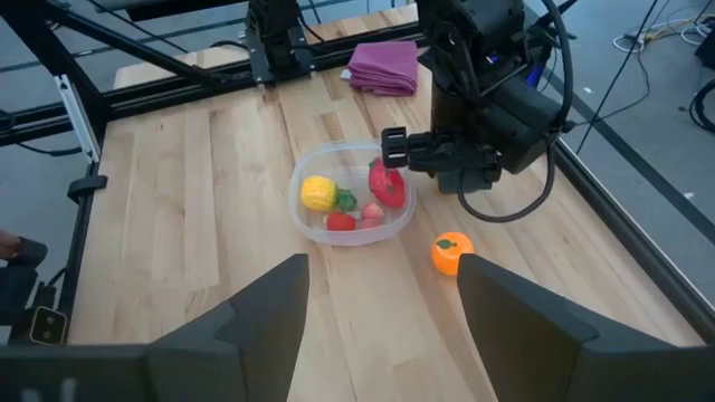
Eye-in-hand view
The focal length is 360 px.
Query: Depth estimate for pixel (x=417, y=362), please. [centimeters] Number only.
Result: 41.4
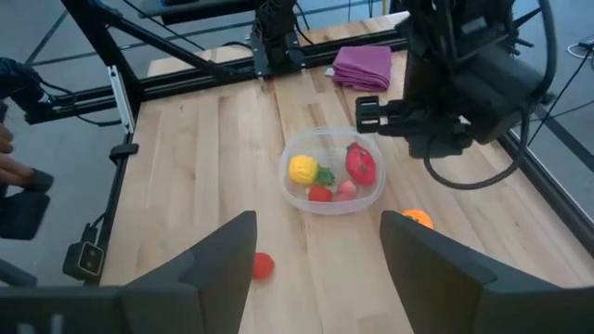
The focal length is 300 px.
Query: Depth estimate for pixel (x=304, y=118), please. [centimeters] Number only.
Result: 64.9
